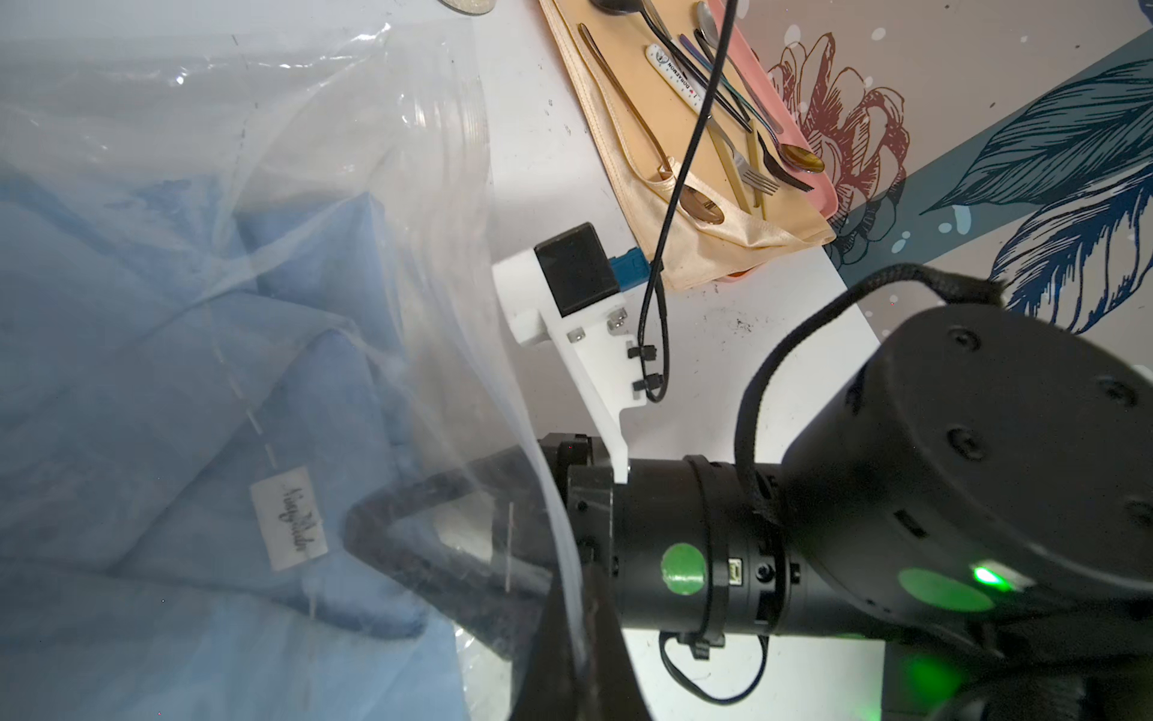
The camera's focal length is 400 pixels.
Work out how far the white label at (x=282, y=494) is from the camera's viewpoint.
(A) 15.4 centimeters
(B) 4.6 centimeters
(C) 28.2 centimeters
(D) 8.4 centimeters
(A)
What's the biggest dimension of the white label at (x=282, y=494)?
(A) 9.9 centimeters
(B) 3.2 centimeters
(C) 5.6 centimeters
(B)
